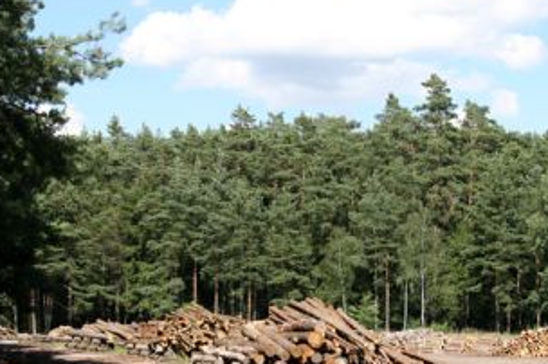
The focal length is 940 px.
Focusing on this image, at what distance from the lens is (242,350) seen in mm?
26429

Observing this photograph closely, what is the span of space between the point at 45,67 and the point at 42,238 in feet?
59.2

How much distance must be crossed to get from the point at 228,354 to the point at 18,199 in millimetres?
7206

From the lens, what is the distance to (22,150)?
18.8 metres

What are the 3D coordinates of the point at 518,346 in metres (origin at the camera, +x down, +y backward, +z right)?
(8.28, -45.94, 12.26)

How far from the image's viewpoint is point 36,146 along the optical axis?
757 inches

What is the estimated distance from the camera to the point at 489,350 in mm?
48810

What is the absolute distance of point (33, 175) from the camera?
19776mm

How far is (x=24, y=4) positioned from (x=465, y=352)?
35331 mm

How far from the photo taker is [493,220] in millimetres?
78547

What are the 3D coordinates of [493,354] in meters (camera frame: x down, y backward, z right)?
(8.70, -46.31, 11.06)

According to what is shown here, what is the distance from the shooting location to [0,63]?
16489mm

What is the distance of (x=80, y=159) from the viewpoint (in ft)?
68.3

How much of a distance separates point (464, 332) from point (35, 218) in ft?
164

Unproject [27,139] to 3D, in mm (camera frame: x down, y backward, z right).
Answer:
(-816, -18901, -4795)

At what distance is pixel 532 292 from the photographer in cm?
7310

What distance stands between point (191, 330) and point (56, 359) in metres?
5.61

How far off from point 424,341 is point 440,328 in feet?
73.8
